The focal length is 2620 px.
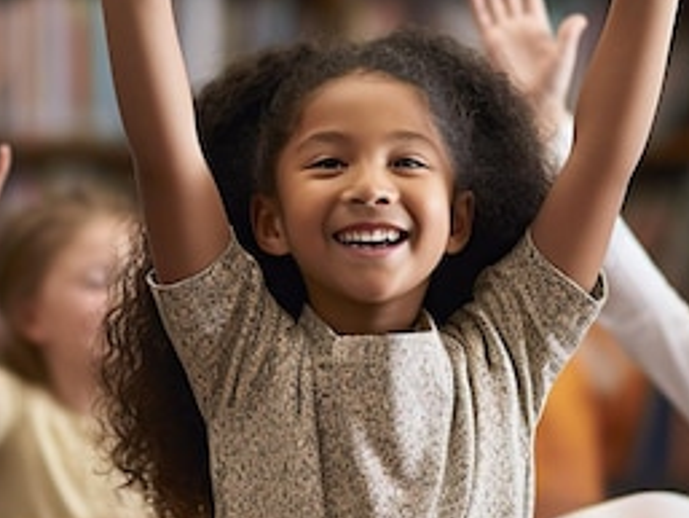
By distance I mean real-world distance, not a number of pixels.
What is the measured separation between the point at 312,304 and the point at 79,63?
3580 millimetres

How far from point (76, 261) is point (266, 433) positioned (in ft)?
4.59

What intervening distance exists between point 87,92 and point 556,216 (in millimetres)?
3621

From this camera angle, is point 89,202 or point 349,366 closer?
point 349,366

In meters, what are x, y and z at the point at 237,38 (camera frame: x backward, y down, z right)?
(-5.69, -0.48, -0.23)

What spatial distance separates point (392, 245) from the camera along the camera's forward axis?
2.00m

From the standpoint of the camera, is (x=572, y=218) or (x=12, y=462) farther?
(x=12, y=462)

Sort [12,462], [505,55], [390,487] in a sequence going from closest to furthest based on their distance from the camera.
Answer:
[390,487]
[505,55]
[12,462]

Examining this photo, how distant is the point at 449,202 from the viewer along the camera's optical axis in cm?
208

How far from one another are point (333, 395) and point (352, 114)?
0.23 meters

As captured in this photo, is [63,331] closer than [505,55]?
No

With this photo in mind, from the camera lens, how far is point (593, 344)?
4.59 metres

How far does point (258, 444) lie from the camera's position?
1985mm

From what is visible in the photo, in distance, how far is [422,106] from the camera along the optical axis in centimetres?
208

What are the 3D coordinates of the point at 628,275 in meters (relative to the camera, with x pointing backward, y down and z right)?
(-2.85, 0.02, 0.31)

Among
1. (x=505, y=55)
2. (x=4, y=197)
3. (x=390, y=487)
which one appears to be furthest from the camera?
(x=4, y=197)

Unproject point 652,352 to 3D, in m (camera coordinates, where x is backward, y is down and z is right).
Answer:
(-2.88, 0.10, 0.34)

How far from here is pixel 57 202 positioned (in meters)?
3.55

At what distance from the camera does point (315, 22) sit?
226 inches

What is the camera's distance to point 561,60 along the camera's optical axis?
264 centimetres

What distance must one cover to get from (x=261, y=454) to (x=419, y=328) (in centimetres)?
17

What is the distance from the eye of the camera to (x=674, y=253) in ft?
19.7

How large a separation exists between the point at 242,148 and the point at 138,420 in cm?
24
